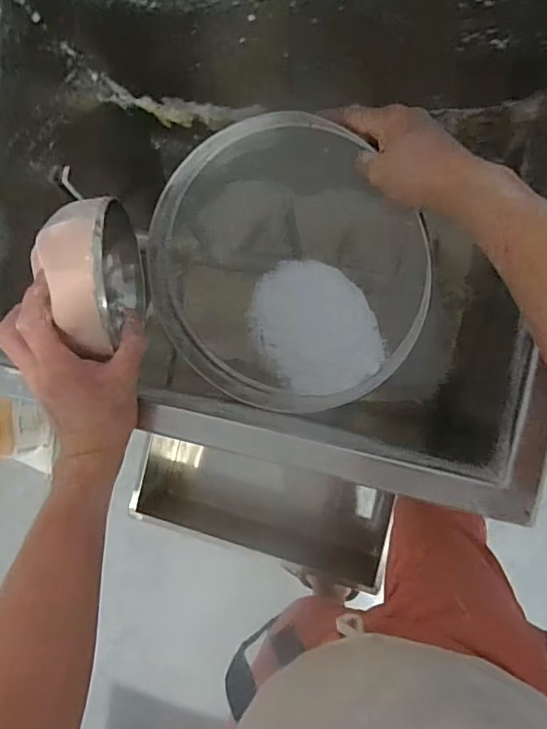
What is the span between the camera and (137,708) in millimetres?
1529

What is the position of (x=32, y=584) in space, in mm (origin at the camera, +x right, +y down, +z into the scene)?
(-176, 161, 382)

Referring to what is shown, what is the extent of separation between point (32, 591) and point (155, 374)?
587mm

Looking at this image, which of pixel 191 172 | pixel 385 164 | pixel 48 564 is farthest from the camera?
pixel 191 172

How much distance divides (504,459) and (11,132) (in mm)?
675

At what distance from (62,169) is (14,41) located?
0.535ft

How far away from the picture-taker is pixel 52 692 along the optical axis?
0.359 metres

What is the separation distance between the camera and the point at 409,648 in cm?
48.2

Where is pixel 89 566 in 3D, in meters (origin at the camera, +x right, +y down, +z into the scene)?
(-0.145, 0.159, 0.413)

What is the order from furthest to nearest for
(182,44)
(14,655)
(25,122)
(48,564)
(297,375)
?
(182,44) > (25,122) > (297,375) > (48,564) > (14,655)

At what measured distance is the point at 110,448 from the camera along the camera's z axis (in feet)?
1.465

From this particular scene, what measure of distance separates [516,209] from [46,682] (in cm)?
46.4

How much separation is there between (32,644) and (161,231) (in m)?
0.404

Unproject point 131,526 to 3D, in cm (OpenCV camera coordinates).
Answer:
(-40.2, 45.8, 148.1)

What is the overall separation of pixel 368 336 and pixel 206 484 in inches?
35.90

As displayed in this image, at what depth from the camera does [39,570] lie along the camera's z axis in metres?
0.389

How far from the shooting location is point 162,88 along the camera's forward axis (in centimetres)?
83.1

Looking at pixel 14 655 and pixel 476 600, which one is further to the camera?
pixel 476 600

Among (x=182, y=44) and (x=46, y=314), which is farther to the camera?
(x=182, y=44)

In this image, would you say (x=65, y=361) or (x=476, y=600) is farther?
(x=476, y=600)

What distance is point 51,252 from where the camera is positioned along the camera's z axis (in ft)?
1.391

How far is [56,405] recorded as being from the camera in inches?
16.81

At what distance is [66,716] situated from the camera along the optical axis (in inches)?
14.11
